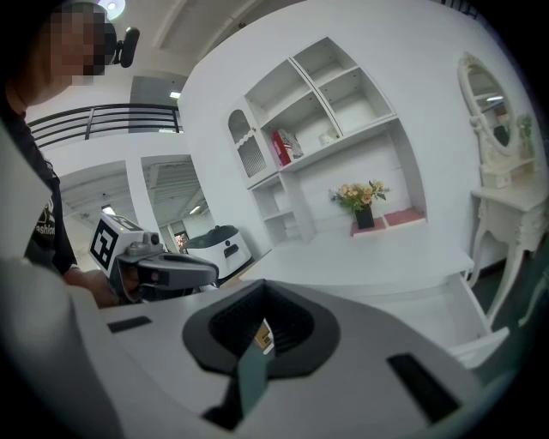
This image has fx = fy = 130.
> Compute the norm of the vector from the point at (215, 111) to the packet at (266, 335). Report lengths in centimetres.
232.7 centimeters
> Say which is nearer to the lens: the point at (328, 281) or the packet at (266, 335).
the point at (328, 281)
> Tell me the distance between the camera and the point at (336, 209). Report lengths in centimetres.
86.6 centimeters
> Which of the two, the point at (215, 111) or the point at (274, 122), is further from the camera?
the point at (215, 111)
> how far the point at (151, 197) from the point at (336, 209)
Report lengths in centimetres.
361.5 centimeters
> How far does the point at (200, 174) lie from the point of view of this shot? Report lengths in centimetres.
172.6 centimeters
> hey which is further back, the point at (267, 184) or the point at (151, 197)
the point at (151, 197)
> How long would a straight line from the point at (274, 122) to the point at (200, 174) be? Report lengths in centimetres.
146.3 centimeters
